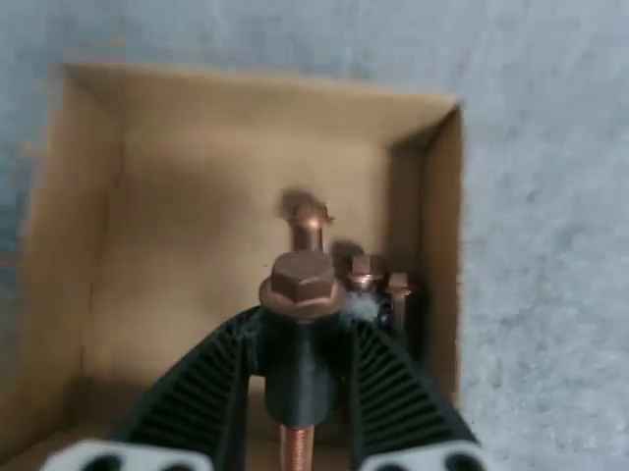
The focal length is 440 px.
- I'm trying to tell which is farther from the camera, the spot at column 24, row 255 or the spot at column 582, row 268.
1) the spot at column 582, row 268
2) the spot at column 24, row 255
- 1
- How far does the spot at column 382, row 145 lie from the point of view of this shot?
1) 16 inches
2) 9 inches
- 2
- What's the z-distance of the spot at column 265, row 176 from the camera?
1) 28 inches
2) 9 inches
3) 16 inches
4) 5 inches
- 2
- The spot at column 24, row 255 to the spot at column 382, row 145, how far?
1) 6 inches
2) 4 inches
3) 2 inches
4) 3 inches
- 1
